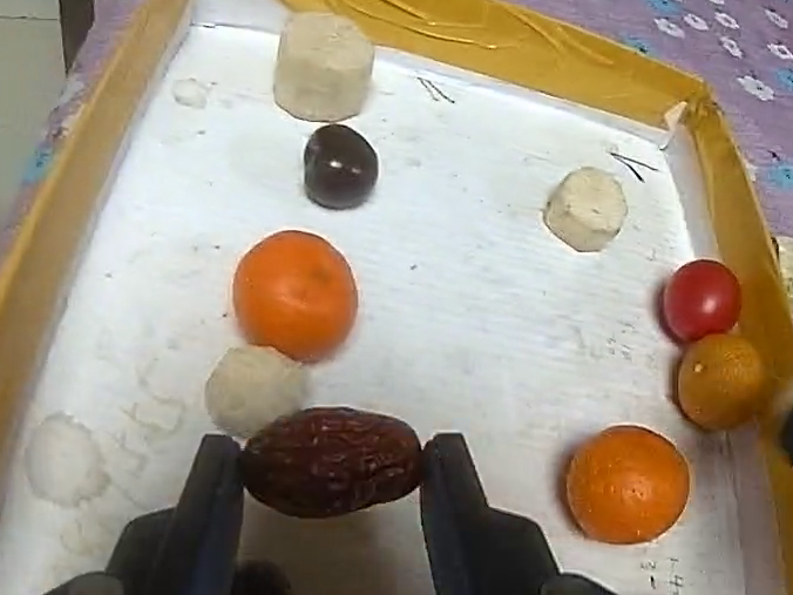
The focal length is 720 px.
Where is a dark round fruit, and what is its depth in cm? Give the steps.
Pixel: (340, 166)
Edges: (340, 124), (340, 210)
Size in the image = 210 - 124 = 86 px
Real size ≈ 2.8 cm
Depth = focal length · real size / size in the image = 720 · 2.8 / 86 = 23.4 cm
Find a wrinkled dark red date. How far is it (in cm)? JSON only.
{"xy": [334, 461], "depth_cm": 11.3}
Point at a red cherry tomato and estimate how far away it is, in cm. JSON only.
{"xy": [700, 301], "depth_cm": 22.1}
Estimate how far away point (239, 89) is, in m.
0.263
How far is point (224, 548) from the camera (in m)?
0.100
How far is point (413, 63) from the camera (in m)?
0.289
